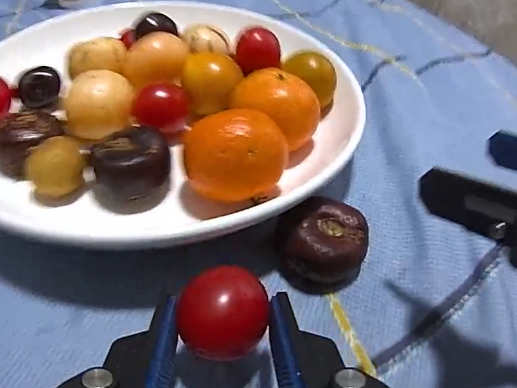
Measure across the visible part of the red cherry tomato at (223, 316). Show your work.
Physical size ~ 2.9 cm
Endpoints: (223, 266), (223, 360)
Size in pixels = 360 - 266 = 94 px
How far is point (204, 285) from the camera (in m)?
0.117
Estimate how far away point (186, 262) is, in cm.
16.9
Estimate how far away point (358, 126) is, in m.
0.187
